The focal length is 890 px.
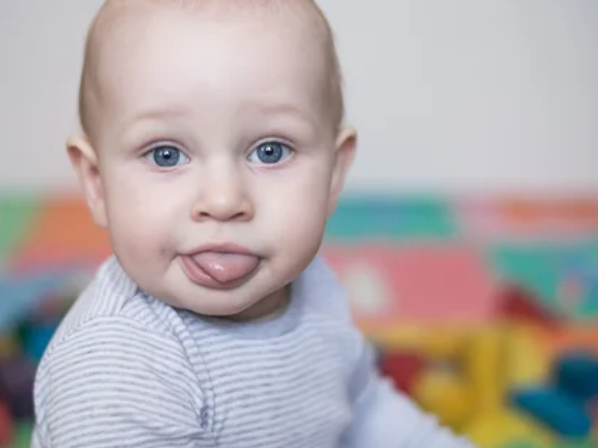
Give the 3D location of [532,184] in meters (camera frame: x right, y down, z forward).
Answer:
(0.50, -0.08, 1.94)

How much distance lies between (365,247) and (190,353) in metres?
1.09

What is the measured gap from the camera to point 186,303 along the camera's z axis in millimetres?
558

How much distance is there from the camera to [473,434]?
107cm

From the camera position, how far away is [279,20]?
1.81ft

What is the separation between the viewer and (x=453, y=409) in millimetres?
1081

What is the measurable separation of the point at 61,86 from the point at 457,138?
2.65 feet

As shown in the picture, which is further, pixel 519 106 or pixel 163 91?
pixel 519 106

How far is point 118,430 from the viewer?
54 centimetres

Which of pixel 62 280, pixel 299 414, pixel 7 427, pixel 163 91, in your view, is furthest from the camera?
pixel 62 280

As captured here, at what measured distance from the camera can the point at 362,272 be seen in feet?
5.02

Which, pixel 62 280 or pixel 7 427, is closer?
pixel 7 427

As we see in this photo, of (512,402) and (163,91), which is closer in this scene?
(163,91)

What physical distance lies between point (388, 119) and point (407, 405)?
1.12m

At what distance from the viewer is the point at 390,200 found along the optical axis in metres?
1.87

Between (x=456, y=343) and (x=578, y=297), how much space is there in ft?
1.43

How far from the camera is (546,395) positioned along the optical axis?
1120mm

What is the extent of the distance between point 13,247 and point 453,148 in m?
0.91

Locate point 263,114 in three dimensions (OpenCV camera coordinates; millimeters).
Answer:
(-21, -66, 541)

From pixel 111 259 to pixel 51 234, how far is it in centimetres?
109

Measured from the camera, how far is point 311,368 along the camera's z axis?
2.11 ft

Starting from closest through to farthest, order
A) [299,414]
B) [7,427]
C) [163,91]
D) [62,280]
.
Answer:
[163,91] < [299,414] < [7,427] < [62,280]

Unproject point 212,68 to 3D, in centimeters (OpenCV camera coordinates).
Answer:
(-5, -9, 53)
